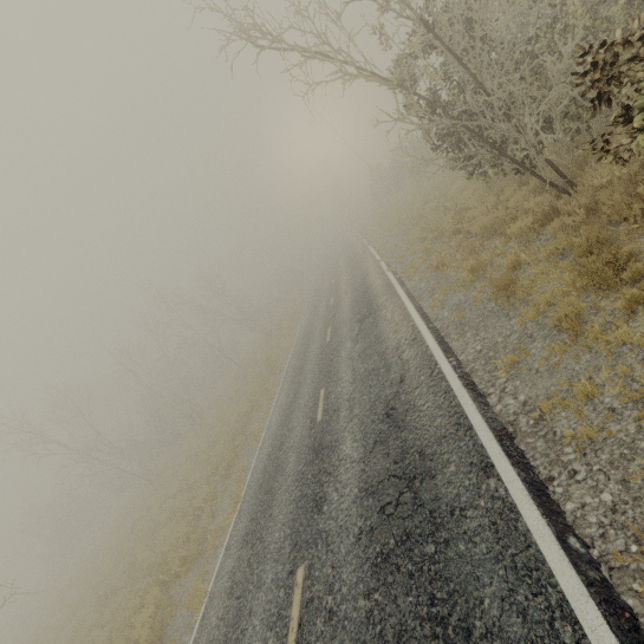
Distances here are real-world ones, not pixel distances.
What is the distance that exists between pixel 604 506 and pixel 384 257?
17.0 metres

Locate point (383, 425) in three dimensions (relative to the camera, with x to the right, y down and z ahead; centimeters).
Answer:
(117, 194, 718)

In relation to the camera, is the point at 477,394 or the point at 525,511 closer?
the point at 525,511

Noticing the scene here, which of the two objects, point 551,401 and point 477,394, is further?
point 477,394

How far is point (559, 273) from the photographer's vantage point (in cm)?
625

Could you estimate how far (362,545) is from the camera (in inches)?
211

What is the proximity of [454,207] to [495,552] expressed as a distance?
13.5 m

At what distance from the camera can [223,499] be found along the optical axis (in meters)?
13.3

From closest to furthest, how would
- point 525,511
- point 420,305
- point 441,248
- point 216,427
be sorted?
point 525,511 → point 420,305 → point 441,248 → point 216,427

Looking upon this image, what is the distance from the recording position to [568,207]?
6941 millimetres

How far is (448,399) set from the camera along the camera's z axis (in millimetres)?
6168

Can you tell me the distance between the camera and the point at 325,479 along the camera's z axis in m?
7.53

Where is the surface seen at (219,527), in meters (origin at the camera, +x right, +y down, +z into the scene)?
(-2.90, 5.84, 11.13)

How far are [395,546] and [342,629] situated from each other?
3.57ft

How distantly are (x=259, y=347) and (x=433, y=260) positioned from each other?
93.3ft

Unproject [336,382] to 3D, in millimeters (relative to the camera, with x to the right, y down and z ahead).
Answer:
(440, 1735, 11104)

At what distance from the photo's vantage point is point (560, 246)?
648cm

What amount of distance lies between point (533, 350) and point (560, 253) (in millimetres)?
2336

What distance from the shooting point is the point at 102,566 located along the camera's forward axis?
23824mm

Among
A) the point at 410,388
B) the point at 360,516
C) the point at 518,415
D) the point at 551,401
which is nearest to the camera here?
the point at 551,401

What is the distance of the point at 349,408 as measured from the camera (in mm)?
9012

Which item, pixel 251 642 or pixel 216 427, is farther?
pixel 216 427

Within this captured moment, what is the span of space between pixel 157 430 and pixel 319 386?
1181 inches
